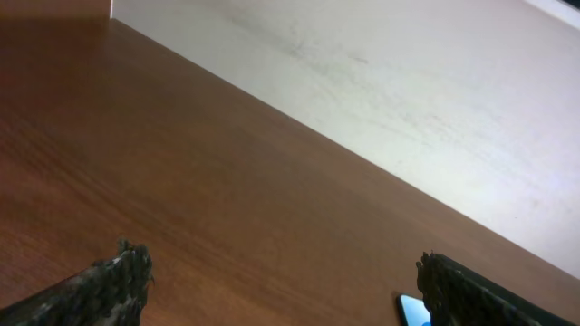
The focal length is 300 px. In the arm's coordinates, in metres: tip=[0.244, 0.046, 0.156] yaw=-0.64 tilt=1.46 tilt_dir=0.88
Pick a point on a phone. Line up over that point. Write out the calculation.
Phone: at (410, 304)
Where the gripper would land: below the image
Error right in the image ≈ 0.227 m
Error up in the image ≈ 0.135 m
Image right, in the arm's axes = (cos(yaw), sin(yaw)) = (cos(-0.64), sin(-0.64)) = (0.802, -0.597)
Image up, in the arm's axes = (-sin(yaw), cos(yaw)) = (0.597, 0.802)
Move = error right × image right + error up × image up = 0.227 × (0.802, -0.597) + 0.135 × (0.597, 0.802) = (0.263, -0.027) m
Target = tip + move = (0.244, 0.046) + (0.263, -0.027) = (0.507, 0.019) m
Length of the move = √(0.263² + (-0.027)²) = 0.264 m
Already lined up (within 0.02 m)? 0.264 ≥ 0.02, so no
